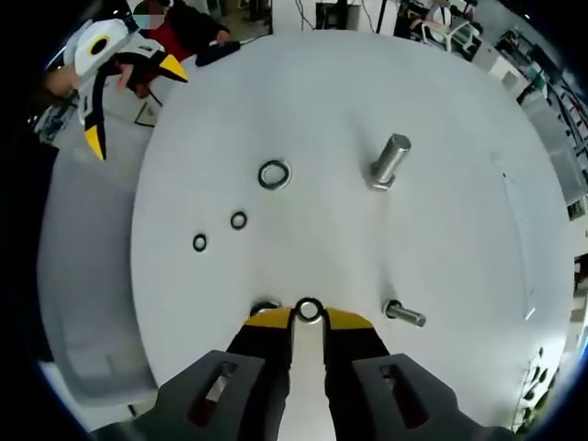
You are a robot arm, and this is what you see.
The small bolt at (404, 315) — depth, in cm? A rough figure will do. 12 cm
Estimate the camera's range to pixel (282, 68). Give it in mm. 252 mm
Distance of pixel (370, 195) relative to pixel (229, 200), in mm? 143 mm
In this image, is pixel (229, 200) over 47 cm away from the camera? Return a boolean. False
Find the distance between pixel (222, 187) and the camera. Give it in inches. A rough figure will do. 8 in
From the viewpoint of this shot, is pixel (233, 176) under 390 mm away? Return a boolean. True
